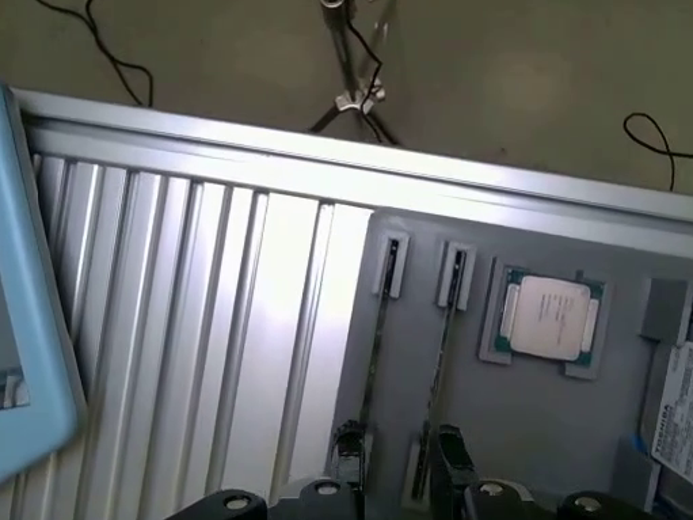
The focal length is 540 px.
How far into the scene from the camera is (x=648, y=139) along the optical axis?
1122 mm

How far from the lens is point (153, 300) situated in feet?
1.054

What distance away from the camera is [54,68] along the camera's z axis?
121.4cm

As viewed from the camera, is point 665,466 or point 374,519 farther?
point 374,519

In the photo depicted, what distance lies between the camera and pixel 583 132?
3.725 ft

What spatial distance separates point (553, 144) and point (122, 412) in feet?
3.465

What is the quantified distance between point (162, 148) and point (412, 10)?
993 millimetres

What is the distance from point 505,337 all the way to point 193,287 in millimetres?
183

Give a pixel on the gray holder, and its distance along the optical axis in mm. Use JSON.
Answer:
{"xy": [529, 441], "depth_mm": 294}

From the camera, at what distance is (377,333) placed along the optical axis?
301mm

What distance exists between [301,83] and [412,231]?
37.99 inches

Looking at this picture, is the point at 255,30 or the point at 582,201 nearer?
the point at 582,201

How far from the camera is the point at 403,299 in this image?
0.302m

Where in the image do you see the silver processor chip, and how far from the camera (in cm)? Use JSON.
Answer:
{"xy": [549, 321], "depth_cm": 28.2}

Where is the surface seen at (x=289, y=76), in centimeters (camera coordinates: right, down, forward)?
(-12.4, -40.0, 118.6)

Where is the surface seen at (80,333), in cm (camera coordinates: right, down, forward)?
(-16.2, 4.5, 32.3)

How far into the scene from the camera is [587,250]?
29.6 centimetres

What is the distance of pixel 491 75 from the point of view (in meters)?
1.151

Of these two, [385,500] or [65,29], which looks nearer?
[385,500]
